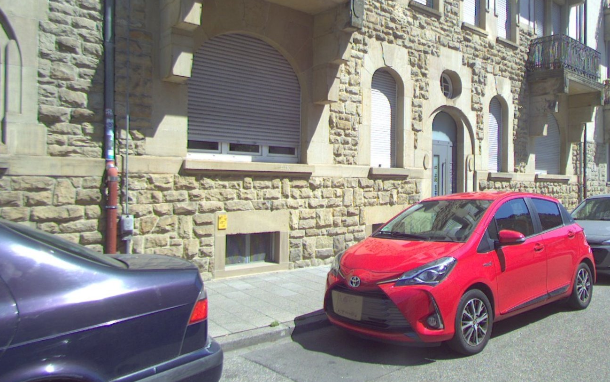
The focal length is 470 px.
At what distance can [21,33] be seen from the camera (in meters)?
5.74

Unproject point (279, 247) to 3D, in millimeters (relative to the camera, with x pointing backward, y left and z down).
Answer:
(-7964, 414, 920)

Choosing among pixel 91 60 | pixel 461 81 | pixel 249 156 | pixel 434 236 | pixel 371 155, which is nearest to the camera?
pixel 434 236

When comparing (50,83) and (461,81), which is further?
(461,81)

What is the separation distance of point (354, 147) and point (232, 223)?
2.89 metres

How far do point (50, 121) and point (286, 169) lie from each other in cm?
345

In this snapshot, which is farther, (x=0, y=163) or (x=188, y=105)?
(x=188, y=105)

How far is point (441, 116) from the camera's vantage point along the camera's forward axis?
11060mm

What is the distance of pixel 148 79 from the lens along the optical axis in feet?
21.7

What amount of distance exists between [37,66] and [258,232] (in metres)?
3.79

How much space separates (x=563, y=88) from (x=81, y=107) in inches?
473

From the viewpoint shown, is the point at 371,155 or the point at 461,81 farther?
the point at 461,81

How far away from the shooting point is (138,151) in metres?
6.58

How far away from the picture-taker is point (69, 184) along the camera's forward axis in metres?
6.01

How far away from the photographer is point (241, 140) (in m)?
7.89

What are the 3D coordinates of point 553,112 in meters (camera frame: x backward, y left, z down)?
(-13.14, -7.33, -2.23)

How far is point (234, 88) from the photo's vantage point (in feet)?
25.1

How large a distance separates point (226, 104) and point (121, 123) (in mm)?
1688

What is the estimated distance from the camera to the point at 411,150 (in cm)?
999

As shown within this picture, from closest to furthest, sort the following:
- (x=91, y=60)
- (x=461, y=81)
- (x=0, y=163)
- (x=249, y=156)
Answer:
(x=0, y=163) < (x=91, y=60) < (x=249, y=156) < (x=461, y=81)

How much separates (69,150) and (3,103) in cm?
83

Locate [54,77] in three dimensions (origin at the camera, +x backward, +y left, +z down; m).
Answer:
(-5.94, 3.06, -1.34)

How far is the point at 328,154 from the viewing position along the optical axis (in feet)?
28.2
